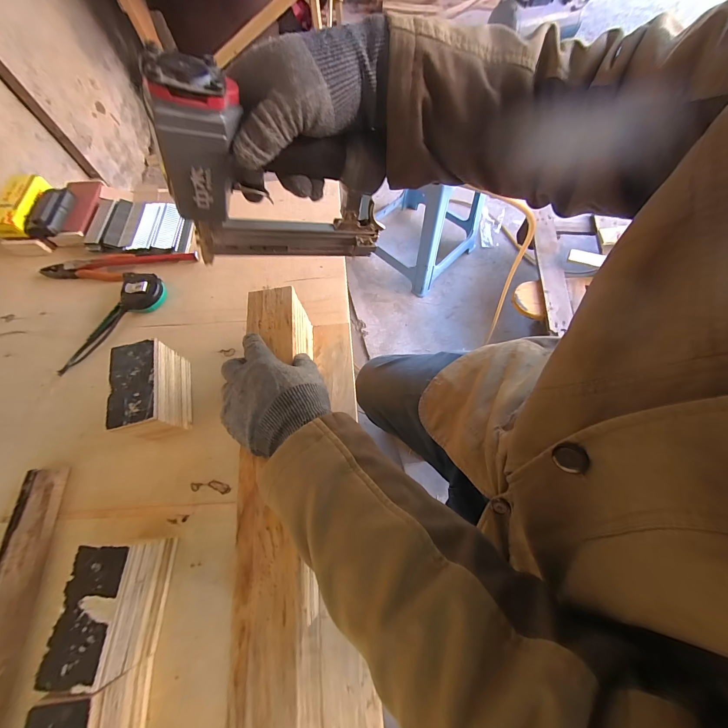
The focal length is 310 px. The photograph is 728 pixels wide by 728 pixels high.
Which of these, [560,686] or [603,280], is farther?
[603,280]

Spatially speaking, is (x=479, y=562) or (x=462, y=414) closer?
(x=479, y=562)

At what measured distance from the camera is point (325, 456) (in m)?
0.25

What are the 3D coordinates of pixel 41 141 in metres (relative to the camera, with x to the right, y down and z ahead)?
(-1.046, -0.720, 1.011)

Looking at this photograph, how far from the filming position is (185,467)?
445mm

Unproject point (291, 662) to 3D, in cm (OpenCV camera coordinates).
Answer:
(-6.2, 25.3, 26.5)

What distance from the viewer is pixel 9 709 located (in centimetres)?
34.7

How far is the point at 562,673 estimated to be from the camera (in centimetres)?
14.4

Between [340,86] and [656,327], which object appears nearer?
[656,327]

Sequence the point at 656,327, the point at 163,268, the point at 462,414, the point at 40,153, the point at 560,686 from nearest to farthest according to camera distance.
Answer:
the point at 560,686 < the point at 656,327 < the point at 462,414 < the point at 163,268 < the point at 40,153

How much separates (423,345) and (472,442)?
0.77 metres

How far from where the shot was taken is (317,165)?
0.29 metres

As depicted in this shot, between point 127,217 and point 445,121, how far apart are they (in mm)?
622

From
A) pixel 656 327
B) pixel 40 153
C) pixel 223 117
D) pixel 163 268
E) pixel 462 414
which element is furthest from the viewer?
pixel 40 153

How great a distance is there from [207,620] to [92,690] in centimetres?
11.0

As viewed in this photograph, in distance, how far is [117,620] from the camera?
31.3 centimetres

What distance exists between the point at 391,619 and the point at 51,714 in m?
0.35

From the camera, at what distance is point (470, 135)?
0.28m

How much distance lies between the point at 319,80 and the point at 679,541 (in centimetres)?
34.2

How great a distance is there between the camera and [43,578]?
0.39m

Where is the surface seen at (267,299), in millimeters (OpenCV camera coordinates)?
(-128, -86, 414)

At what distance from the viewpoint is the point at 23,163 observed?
94.5cm

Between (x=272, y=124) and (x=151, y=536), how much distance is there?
49.0cm
